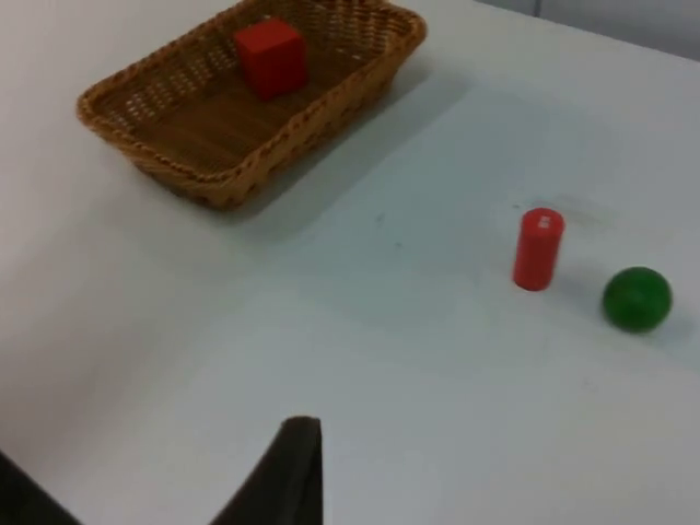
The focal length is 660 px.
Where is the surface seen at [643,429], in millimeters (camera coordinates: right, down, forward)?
(182, 91, 415)

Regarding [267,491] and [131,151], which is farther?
[131,151]

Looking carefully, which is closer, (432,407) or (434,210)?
(432,407)

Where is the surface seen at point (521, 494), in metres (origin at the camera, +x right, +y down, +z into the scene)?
(0.101, 0.125, 0.393)

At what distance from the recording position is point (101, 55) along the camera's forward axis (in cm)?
74.7

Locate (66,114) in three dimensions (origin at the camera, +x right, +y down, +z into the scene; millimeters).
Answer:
(-284, -169, 677)

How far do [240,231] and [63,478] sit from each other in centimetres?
22.9

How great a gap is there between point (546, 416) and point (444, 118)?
1.049 ft

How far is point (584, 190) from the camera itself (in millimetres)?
557

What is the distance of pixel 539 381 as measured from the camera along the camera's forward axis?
44.1 centimetres

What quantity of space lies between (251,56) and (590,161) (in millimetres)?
315

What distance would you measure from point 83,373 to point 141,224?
14.7 centimetres

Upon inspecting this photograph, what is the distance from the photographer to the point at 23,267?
541 mm

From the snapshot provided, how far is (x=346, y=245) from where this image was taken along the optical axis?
534 mm

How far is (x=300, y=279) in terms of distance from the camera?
1.683 feet

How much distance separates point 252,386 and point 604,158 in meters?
0.362

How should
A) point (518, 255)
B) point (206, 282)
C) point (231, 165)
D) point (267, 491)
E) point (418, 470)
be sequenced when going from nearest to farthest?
point (267, 491) → point (418, 470) → point (518, 255) → point (206, 282) → point (231, 165)

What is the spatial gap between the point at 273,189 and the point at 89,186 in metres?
0.168

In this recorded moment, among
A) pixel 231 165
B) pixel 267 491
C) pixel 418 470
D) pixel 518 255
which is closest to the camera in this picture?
pixel 267 491

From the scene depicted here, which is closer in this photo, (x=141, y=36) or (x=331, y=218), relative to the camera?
(x=331, y=218)

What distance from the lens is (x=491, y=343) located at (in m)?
0.463

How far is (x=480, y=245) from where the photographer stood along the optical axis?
0.525 m

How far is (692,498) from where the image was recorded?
385 millimetres
